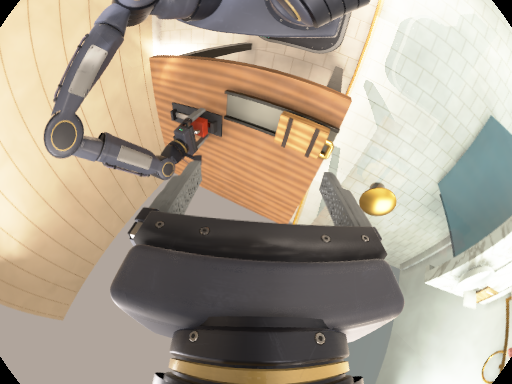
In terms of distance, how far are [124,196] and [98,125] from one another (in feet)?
2.85

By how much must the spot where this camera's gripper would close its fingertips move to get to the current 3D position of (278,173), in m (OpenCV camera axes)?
(0.076, -0.052, 0.497)

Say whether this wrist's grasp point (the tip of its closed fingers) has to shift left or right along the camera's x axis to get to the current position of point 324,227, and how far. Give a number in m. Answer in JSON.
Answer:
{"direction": "right", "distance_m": 0.025}

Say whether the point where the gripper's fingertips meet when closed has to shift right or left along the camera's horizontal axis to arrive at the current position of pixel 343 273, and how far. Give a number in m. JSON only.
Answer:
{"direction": "right", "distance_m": 0.026}

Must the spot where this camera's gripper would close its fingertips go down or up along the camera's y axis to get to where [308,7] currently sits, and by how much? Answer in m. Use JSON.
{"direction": "up", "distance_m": 0.192}

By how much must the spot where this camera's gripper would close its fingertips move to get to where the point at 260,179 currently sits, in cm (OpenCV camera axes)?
(1.2, -3.5, 56.2)

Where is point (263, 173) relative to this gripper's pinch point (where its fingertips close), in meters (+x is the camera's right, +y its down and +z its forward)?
(0.023, -0.055, 0.530)

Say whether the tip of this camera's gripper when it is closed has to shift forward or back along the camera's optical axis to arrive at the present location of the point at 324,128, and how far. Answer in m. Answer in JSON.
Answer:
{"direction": "forward", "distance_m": 0.256}

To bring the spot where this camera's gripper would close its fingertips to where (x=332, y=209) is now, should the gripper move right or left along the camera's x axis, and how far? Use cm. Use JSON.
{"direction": "right", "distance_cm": 5.3}

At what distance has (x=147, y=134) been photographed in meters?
1.64

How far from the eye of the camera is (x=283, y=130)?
45.7 cm

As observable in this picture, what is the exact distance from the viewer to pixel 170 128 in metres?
0.73

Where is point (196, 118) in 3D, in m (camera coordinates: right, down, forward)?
(-0.193, -0.239, 0.542)

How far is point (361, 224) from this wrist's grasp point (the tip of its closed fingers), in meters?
0.09

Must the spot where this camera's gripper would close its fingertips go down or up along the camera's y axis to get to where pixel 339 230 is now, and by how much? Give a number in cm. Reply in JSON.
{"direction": "down", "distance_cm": 3.2}

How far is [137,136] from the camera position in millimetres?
1516

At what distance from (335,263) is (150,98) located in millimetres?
1982

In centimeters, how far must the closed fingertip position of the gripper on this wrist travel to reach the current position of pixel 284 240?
9.9

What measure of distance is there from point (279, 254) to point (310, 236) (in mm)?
17

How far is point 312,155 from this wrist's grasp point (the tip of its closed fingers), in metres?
0.35
